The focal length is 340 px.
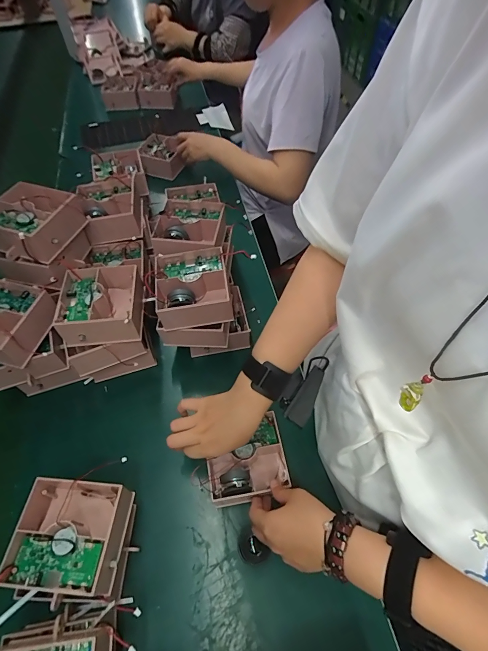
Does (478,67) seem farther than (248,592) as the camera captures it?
No

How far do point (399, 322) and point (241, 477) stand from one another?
0.935 ft

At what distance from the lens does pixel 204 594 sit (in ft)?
1.255

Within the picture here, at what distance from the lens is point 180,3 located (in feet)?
3.925

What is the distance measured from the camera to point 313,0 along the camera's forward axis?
652 millimetres

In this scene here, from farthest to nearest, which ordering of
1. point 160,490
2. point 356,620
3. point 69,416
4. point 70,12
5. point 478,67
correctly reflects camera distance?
1. point 70,12
2. point 69,416
3. point 160,490
4. point 356,620
5. point 478,67

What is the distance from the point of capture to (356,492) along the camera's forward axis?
0.356 metres

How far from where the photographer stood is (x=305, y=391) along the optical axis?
1.266 ft

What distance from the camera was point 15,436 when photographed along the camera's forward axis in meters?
0.808

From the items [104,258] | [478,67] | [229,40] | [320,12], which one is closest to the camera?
[478,67]

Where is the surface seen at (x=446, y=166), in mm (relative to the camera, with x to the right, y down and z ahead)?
(111, -87, 192)

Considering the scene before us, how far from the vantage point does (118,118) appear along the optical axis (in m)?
1.016

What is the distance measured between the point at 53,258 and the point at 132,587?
0.442 meters

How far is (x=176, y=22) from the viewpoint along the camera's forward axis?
1.185m

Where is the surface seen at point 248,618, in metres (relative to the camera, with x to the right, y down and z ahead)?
(0.005, 0.334, 0.370)

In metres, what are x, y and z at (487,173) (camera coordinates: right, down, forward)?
(0.121, -0.075, 0.174)

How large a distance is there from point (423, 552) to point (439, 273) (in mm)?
238

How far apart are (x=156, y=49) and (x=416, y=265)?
1.364m

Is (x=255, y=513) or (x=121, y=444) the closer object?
(x=255, y=513)

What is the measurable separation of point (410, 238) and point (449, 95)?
7.5 cm

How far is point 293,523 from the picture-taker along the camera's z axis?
0.335 m

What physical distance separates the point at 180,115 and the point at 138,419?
939 mm

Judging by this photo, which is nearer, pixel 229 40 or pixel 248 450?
pixel 248 450
